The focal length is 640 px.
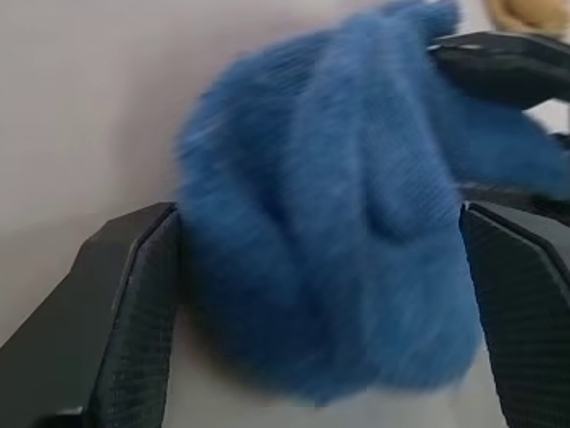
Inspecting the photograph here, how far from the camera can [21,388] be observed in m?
0.061

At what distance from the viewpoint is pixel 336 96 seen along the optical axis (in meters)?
0.116

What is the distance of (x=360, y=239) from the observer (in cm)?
10.8

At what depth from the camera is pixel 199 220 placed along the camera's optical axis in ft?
0.333

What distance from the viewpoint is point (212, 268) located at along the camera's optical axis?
4.03 inches

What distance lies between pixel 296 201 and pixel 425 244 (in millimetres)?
35

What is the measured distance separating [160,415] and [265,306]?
0.085ft

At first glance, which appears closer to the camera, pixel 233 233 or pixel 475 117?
pixel 233 233

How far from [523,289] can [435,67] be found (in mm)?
128

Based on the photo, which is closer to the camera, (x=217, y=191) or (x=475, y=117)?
(x=217, y=191)

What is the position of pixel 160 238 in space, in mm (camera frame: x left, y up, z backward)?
(17, -3, -87)

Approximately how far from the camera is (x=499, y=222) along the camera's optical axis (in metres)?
0.093

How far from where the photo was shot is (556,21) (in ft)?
1.180

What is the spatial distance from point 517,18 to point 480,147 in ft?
0.639

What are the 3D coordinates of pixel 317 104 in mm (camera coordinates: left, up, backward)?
(-6, 20, -114)

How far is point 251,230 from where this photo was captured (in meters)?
0.104

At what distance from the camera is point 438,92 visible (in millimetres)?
195

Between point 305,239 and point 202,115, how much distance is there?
0.028m

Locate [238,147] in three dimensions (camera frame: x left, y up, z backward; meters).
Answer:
(0.008, 0.012, -0.112)

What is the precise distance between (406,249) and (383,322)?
0.017m
